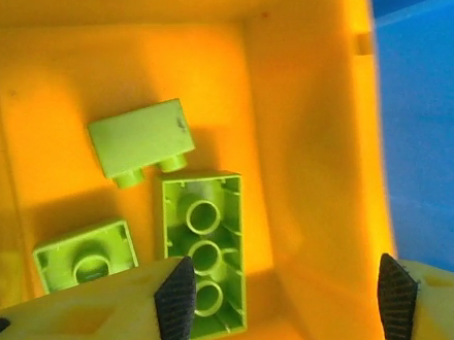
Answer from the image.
Along the tool's pointing axis, how far past the tip is the small green brick seen at 144,137? -> 0.053m.
What's the distance between the gripper's fingertips and the yellow bin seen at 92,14? -> 0.112m.
To grab the small green brick seen at 144,137, do I steer left or right? -> Left.
